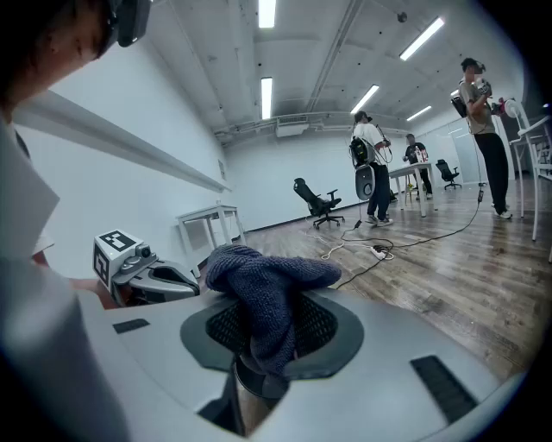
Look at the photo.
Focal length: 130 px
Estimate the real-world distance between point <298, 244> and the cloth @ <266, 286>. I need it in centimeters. 183.0
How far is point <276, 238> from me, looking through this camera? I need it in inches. 99.6
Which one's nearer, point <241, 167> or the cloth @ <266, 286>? cloth @ <266, 286>
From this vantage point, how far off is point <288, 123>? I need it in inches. 127.7
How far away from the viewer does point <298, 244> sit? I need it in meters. 1.839
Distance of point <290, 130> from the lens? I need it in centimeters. 349.2
